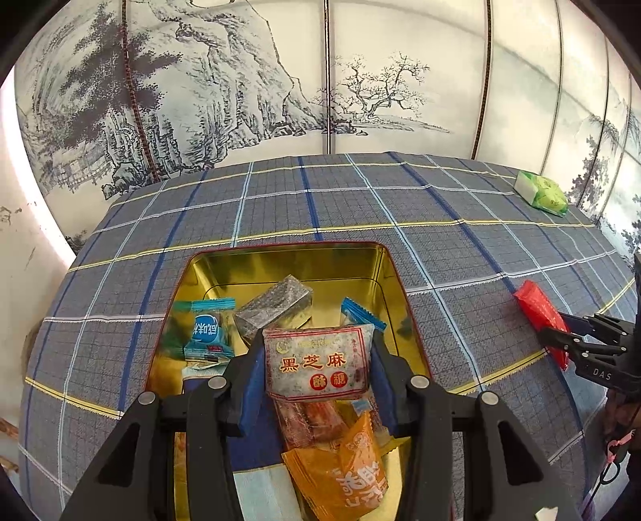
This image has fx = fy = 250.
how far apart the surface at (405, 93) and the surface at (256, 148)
approx. 43.4 cm

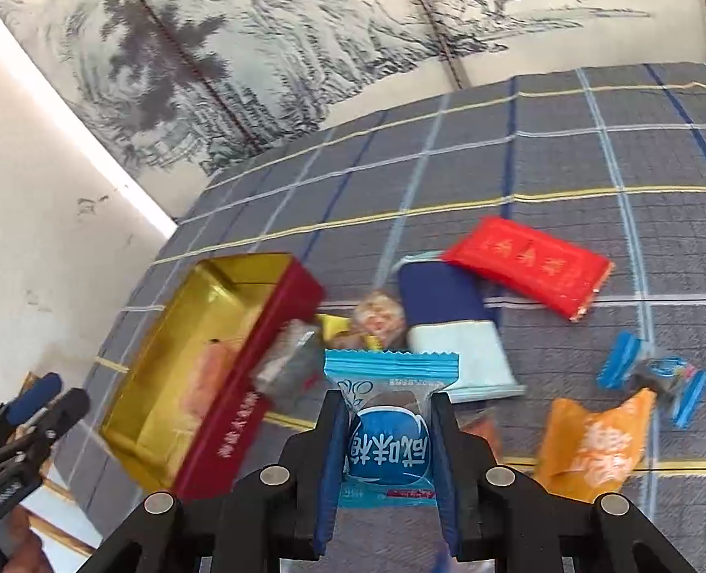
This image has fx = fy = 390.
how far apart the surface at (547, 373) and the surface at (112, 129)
approx. 117.8 cm

